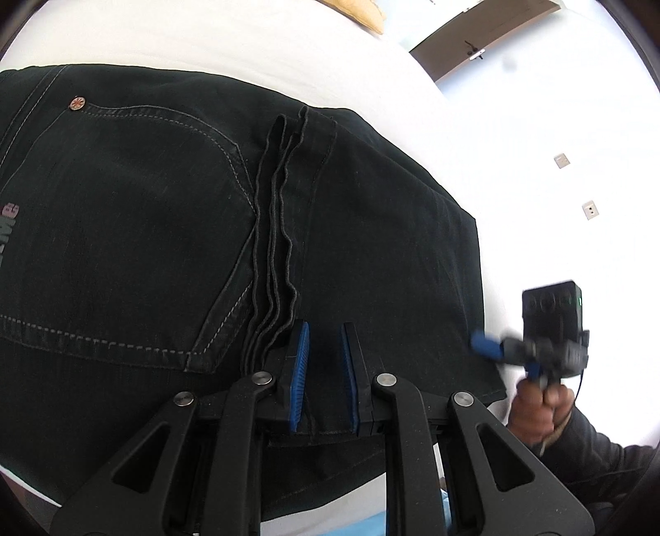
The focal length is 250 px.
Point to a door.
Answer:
(474, 41)

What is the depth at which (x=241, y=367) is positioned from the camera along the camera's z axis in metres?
0.105

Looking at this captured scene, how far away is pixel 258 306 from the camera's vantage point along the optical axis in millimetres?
119

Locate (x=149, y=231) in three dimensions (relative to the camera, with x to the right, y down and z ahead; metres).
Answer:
(-0.079, -0.016, 0.093)

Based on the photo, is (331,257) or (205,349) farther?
(331,257)

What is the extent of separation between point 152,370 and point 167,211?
0.233ft

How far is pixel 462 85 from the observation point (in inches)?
54.75

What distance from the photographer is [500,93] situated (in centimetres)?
111.4

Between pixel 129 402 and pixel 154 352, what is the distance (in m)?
0.025

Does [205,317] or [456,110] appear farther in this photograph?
[456,110]

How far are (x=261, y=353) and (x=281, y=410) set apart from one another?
0.047 metres

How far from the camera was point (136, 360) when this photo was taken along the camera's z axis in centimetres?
7.5

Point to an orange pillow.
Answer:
(354,12)

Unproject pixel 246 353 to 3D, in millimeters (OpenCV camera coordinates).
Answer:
(-37, 39, 108)

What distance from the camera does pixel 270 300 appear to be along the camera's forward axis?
121 mm

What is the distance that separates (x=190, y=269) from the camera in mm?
104

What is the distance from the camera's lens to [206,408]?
0.066 meters

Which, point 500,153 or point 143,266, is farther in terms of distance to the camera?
point 500,153

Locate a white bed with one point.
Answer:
(206, 37)

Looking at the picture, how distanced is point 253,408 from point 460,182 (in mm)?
516
